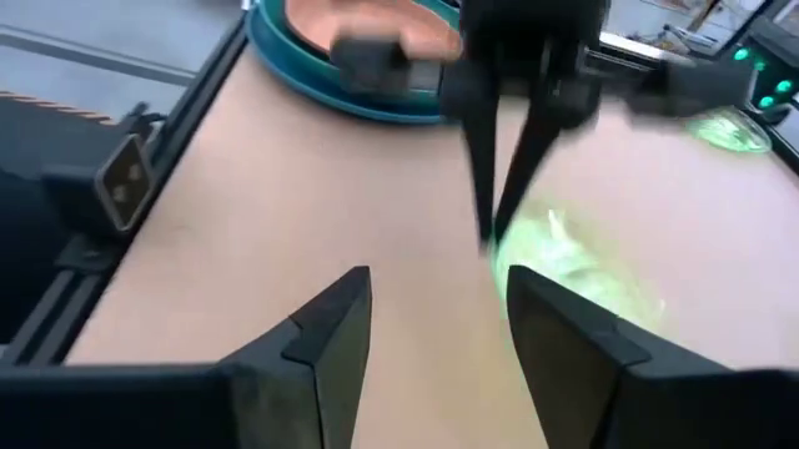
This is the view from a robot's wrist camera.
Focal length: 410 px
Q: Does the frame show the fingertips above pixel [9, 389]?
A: yes
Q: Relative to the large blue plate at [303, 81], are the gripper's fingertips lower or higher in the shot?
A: lower
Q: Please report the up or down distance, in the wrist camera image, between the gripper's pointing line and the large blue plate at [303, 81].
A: 4.9 cm up
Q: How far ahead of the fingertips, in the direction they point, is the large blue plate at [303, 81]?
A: 27.6 cm
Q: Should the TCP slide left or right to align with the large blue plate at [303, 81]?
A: left
